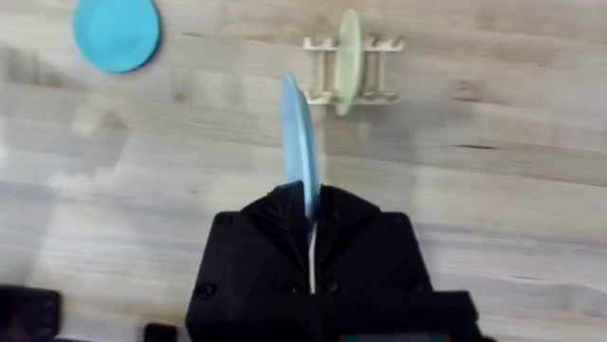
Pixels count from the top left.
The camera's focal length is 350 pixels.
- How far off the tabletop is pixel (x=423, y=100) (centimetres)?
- 0.0 centimeters
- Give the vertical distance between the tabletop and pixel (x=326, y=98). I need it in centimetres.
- 1.6 centimeters
